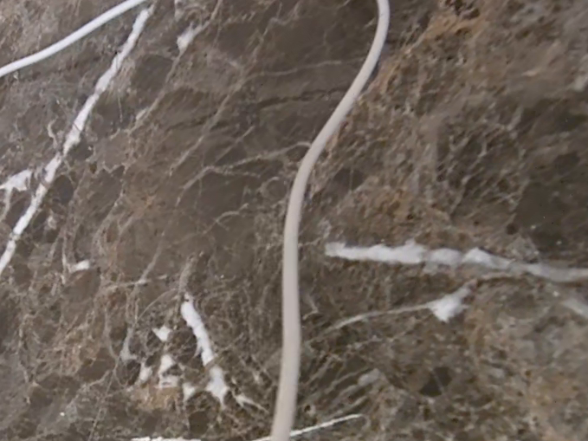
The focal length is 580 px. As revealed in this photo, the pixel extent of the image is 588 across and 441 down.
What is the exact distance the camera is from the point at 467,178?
191mm

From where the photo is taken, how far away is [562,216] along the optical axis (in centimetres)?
18.0

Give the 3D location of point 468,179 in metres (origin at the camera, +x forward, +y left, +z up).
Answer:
(0.191, -0.051, 0.010)

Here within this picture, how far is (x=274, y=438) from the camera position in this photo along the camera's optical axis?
180 millimetres

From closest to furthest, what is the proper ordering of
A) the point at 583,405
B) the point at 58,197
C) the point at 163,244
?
the point at 583,405 → the point at 163,244 → the point at 58,197

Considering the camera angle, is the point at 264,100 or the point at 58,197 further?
the point at 58,197

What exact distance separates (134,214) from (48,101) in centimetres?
7.3

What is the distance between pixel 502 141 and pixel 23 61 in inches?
7.57

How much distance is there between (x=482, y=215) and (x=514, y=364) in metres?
0.042

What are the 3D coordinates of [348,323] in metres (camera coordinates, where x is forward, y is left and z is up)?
(0.190, -0.017, -0.032)

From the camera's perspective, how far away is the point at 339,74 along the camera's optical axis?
214mm

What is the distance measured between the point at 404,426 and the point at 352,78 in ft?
0.357

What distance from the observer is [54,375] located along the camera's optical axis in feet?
0.726

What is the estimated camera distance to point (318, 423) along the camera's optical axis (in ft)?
0.605

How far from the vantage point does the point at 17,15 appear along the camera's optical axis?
0.909 ft

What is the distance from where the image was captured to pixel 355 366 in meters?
0.186

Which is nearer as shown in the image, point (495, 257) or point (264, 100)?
point (495, 257)
